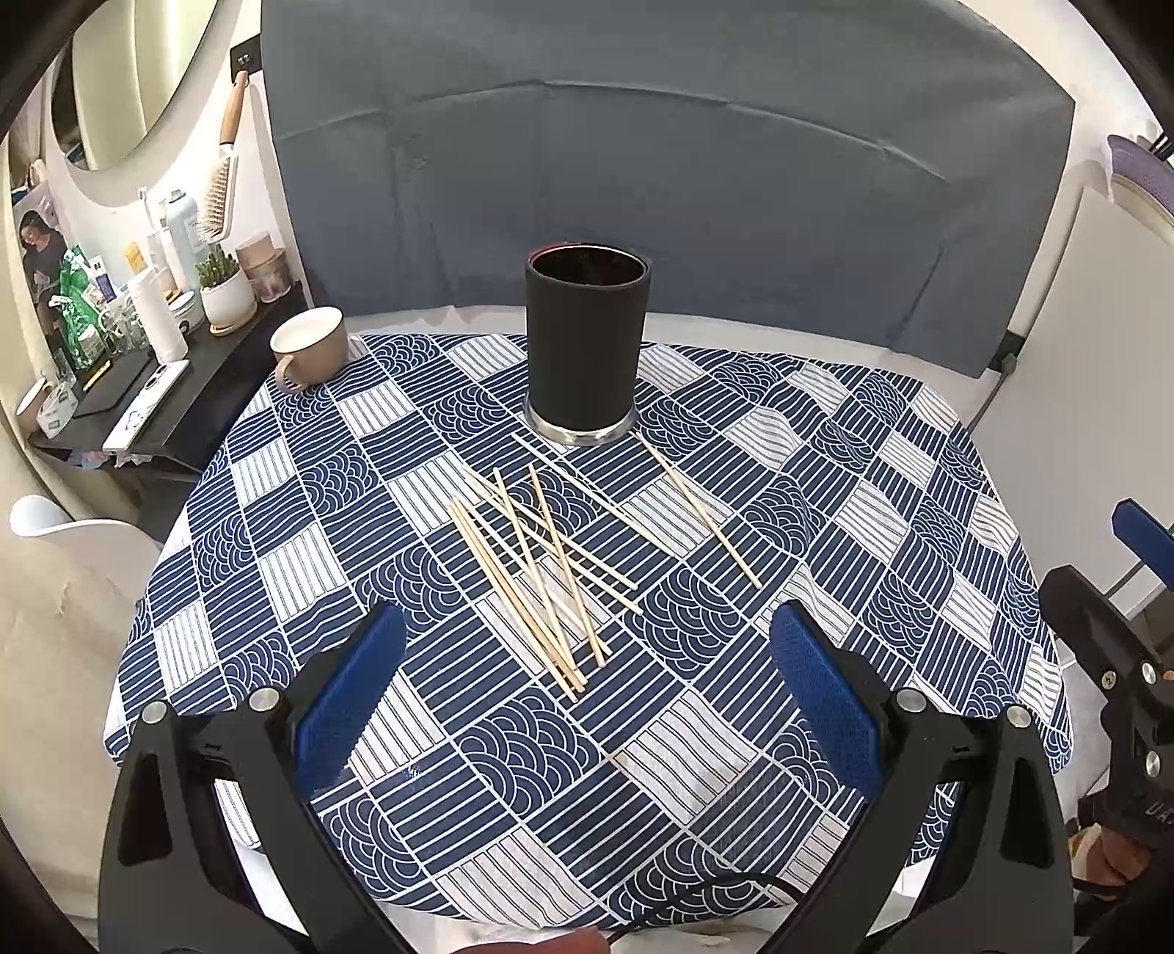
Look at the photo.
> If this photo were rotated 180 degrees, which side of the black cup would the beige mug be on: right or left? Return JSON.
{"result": "right"}
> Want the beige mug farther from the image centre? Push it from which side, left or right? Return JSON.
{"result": "right"}
